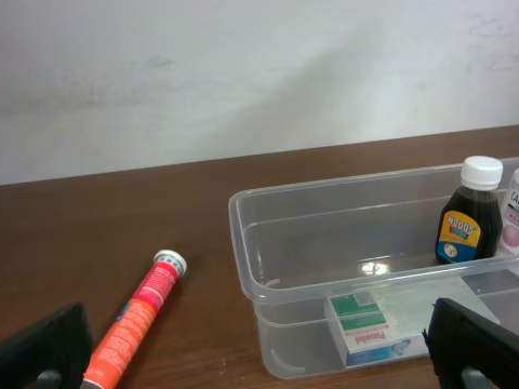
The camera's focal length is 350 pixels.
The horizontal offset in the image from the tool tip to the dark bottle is 19 centimetres right.
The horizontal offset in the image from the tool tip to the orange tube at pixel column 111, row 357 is 11 centimetres left.
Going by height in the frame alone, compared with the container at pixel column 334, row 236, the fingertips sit lower.
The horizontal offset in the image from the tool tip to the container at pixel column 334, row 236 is 7 centimetres right.
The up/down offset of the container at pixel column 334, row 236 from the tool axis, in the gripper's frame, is 12 centimetres down.
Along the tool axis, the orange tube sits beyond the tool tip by 11 centimetres.
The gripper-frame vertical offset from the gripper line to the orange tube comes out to 15 centimetres down.
